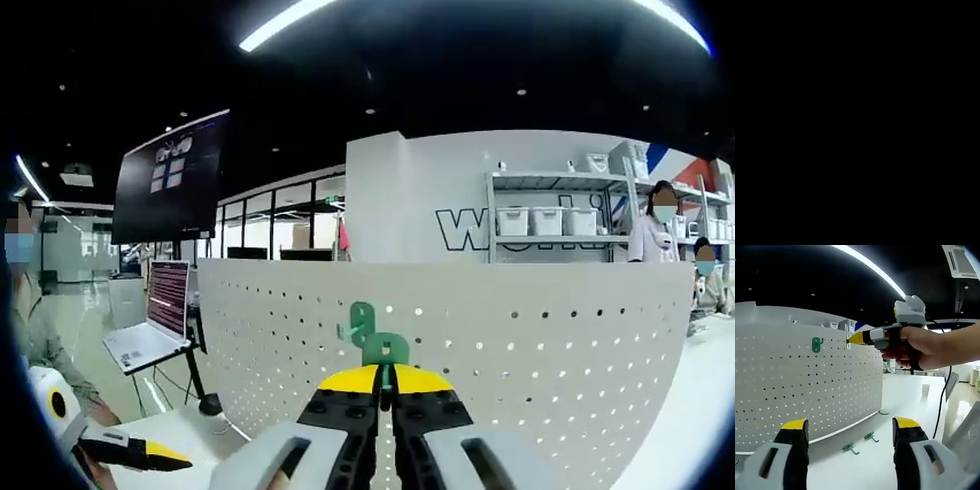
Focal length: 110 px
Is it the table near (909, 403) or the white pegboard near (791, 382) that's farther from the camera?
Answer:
It would be the table.
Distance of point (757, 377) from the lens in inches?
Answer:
That's 6.8 inches.
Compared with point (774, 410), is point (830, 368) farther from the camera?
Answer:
yes
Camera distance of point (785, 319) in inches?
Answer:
80.5 inches, roughly.
